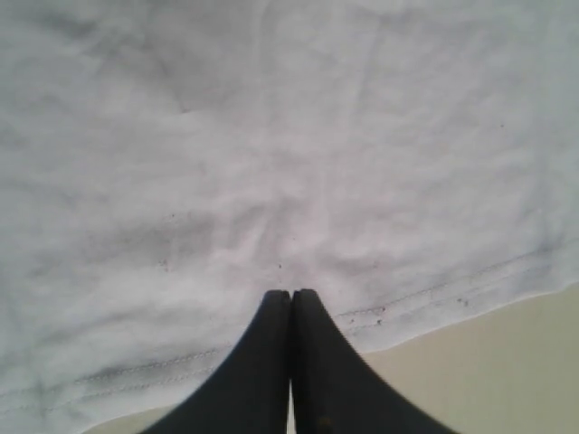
If you want to line up with the hem at column 434, row 307, is it a left or a right move? -> right
